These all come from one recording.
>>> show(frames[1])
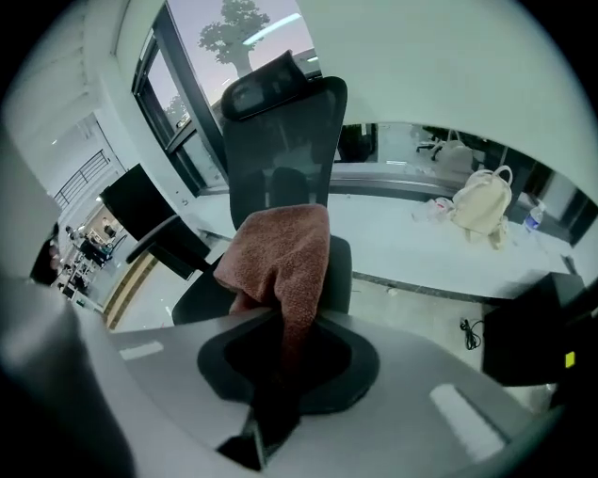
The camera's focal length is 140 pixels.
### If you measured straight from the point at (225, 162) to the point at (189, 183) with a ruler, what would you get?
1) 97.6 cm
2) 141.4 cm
1

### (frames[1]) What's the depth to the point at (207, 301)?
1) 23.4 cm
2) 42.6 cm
2

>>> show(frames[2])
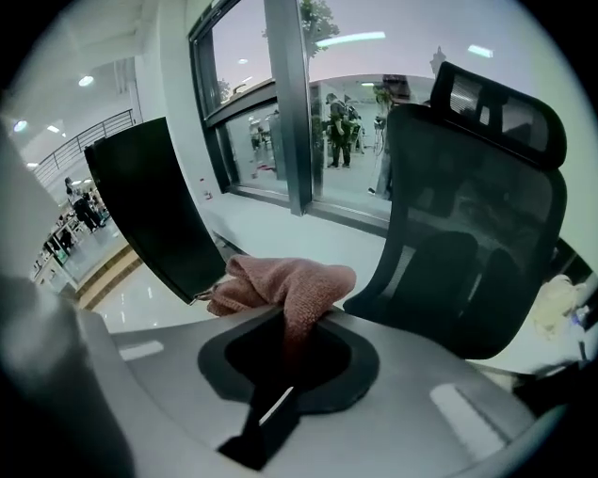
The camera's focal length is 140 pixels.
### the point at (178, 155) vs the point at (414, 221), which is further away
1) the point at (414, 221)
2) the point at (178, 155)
2

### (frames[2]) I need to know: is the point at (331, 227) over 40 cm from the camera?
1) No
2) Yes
2

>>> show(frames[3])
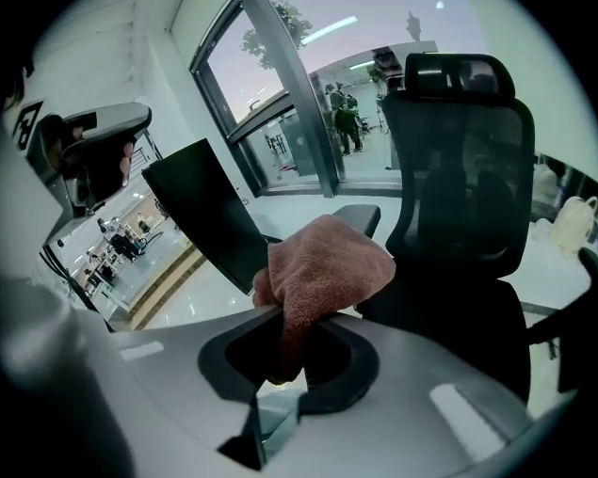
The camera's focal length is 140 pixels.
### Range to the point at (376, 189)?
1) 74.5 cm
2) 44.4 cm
1

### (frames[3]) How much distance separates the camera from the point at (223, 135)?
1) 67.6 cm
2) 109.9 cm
2

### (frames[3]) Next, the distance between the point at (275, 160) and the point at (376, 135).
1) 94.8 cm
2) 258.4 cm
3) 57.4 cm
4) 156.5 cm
1

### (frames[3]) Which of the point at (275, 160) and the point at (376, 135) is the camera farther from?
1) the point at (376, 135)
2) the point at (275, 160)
2

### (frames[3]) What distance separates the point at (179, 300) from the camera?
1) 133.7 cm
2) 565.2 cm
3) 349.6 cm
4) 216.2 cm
1

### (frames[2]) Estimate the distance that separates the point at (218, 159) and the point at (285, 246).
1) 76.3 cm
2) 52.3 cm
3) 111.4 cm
3

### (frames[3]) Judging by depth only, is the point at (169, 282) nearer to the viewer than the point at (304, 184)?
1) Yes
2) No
2

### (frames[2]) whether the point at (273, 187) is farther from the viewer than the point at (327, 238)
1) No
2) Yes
2

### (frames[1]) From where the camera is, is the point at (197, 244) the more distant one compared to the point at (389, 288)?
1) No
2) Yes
2

